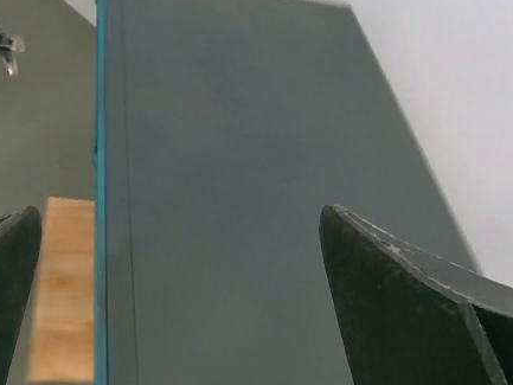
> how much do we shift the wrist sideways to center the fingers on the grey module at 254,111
right by 5.7 cm
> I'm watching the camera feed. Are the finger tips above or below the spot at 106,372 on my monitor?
above
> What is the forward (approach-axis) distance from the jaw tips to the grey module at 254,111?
19.9 cm
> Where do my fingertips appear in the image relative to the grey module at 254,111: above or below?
below
